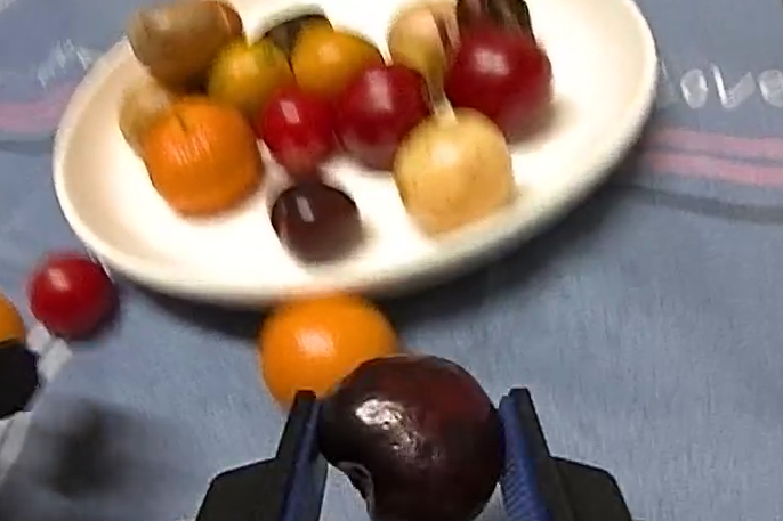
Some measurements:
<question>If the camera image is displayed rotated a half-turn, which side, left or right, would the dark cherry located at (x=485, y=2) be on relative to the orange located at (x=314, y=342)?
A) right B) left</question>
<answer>B)</answer>
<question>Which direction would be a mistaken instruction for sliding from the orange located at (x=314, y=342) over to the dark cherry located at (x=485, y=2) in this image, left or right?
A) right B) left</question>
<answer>B)</answer>
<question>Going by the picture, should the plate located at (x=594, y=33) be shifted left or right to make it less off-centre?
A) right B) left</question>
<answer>B)</answer>
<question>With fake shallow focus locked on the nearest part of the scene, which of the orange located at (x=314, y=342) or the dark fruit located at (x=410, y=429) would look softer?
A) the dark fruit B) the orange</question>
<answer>B)</answer>
